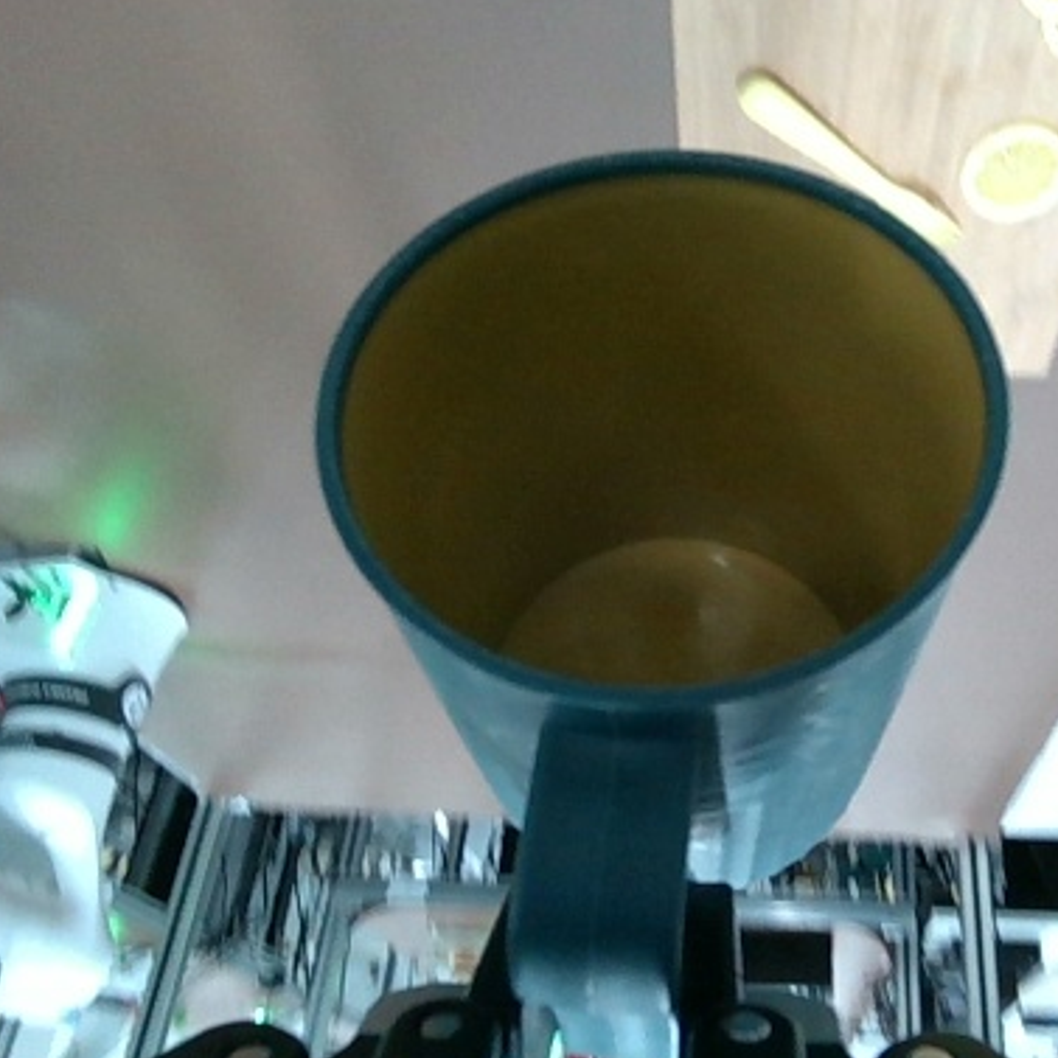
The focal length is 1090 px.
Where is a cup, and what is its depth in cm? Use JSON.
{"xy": [666, 475], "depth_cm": 20.1}
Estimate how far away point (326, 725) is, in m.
1.386
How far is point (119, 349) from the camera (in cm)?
77.8
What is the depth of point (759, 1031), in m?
0.117
